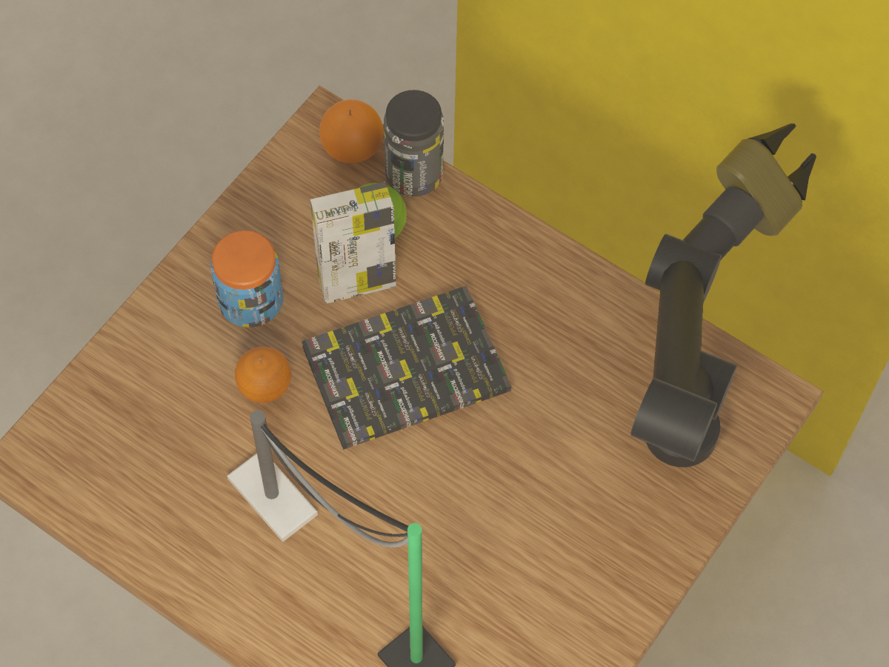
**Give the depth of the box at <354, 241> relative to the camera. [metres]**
2.24

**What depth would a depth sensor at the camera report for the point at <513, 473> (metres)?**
2.25

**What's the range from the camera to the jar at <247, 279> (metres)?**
2.24

